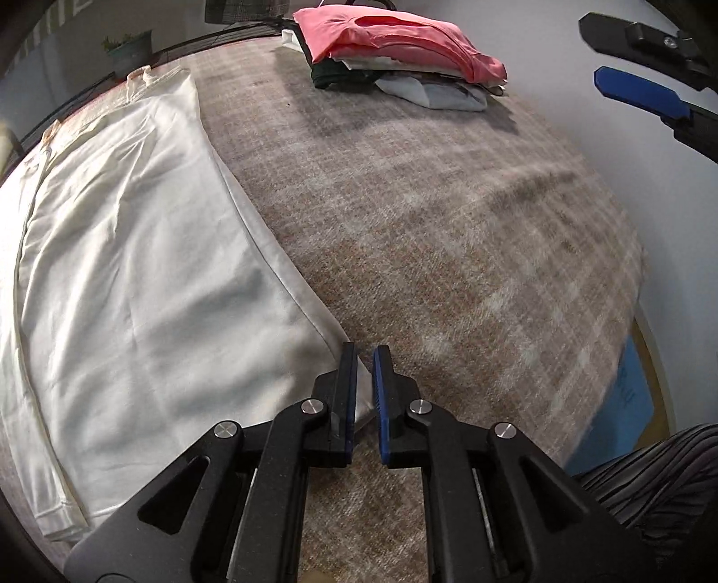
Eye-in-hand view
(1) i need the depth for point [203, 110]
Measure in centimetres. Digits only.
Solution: 19.6
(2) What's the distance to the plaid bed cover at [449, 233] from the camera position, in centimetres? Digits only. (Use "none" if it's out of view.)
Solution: 17.6
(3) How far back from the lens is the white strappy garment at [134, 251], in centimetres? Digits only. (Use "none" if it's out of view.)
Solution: 12.2
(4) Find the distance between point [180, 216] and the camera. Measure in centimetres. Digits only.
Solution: 13.7
